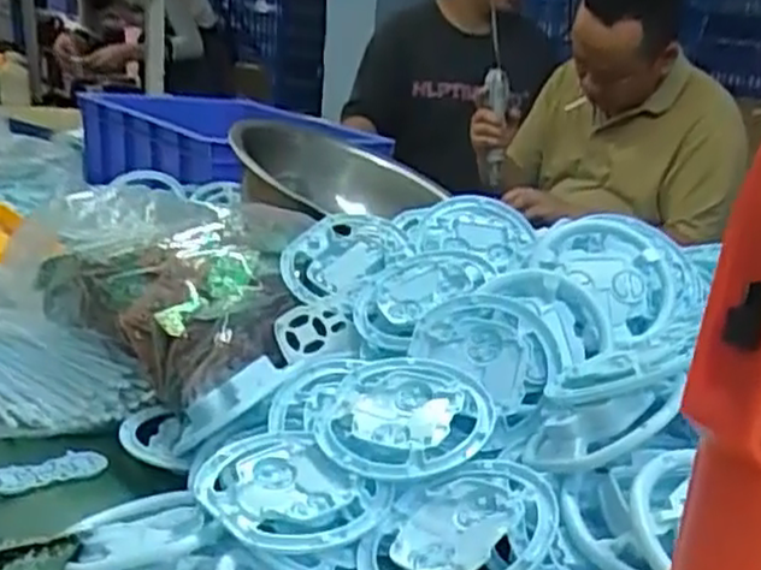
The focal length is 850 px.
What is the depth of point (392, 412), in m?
0.495
